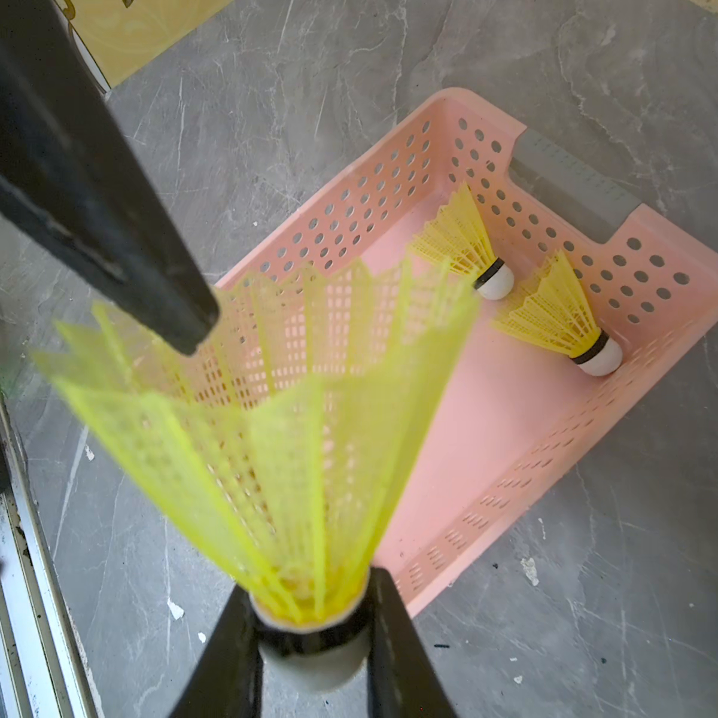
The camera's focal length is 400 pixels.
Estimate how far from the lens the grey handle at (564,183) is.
25.5 cm
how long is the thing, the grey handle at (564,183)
7.8 cm
